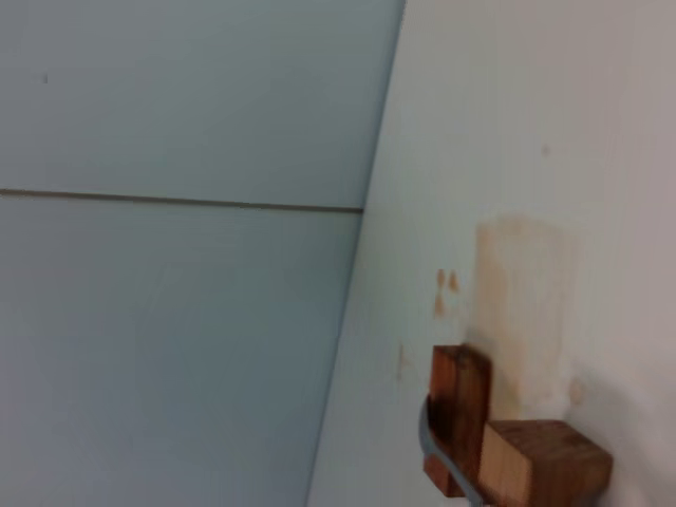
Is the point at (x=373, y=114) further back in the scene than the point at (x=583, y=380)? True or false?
True.
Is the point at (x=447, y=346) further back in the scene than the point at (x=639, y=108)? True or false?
True.
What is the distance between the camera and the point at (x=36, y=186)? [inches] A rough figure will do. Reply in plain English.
The estimated depth of the point at (x=36, y=186) from the camera is 17 inches.
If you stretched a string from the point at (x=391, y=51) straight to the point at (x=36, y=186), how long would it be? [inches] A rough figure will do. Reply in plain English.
A string stretched from the point at (x=391, y=51) to the point at (x=36, y=186) would measure 10 inches.
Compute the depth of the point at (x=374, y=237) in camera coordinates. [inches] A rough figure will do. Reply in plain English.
The point at (x=374, y=237) appears at a camera distance of 18 inches.
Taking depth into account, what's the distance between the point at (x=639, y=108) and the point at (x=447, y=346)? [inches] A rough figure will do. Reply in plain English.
Taking depth into account, the point at (x=639, y=108) and the point at (x=447, y=346) are 6 inches apart.
